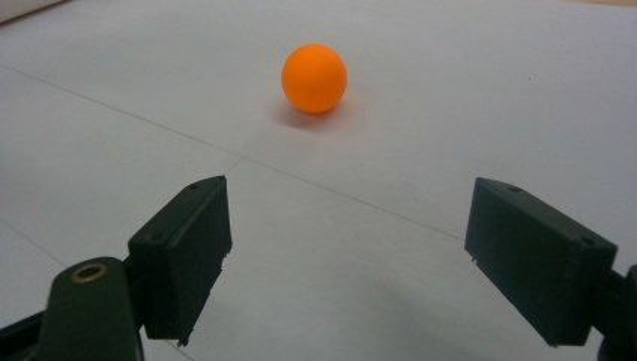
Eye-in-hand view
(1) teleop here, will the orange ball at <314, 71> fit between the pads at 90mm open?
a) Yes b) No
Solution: a) Yes
